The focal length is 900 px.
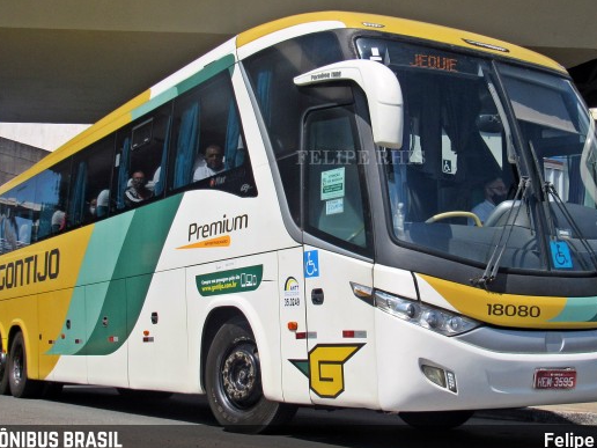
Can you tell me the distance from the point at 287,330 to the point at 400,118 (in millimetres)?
2155

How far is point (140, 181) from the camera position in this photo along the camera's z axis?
10804 mm

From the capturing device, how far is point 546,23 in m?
15.3

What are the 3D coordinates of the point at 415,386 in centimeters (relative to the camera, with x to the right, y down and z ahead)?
(86, 119, 662)

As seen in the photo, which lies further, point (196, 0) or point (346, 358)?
point (196, 0)

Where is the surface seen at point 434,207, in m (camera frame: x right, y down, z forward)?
(1.07, -0.13, 7.06)

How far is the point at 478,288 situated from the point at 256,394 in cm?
250

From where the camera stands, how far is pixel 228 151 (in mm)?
8754

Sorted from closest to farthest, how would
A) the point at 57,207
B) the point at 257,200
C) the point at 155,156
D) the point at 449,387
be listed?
the point at 449,387 → the point at 257,200 → the point at 155,156 → the point at 57,207

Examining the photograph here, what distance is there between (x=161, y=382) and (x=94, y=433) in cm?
104

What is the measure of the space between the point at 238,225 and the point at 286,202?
817 mm

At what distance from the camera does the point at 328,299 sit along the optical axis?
285 inches

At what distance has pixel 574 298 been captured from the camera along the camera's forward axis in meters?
7.15

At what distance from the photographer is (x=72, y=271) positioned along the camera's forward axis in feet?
41.3

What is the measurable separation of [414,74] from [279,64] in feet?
4.45

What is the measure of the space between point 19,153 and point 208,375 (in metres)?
36.7

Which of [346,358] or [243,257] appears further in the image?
[243,257]

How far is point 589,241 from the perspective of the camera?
295 inches

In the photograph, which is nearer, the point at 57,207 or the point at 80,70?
the point at 57,207

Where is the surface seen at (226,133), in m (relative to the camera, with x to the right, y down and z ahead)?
(-0.71, -0.88, 8.85)

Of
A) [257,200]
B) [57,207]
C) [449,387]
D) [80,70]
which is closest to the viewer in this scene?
[449,387]

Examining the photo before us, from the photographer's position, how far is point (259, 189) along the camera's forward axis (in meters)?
8.16

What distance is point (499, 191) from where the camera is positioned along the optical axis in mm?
7361
